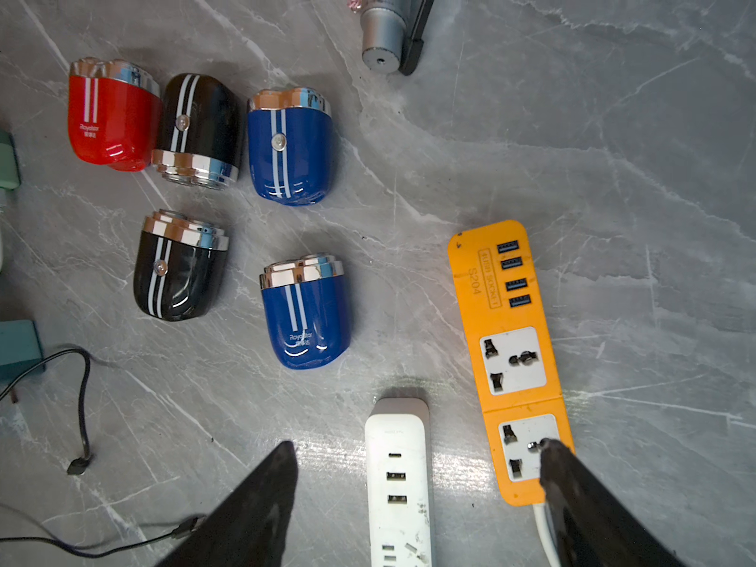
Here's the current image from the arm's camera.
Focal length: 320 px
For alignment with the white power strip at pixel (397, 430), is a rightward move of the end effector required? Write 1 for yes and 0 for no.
0

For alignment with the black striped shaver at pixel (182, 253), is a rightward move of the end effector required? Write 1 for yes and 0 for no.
0

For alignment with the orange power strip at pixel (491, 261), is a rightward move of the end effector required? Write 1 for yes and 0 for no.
1

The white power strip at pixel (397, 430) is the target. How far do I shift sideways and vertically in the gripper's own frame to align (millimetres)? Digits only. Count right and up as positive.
[-16, -87]

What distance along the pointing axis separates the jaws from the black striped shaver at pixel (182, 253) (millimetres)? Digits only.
136

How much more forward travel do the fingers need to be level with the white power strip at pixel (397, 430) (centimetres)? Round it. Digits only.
8

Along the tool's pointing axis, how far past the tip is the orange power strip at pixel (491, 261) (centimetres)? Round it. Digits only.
11

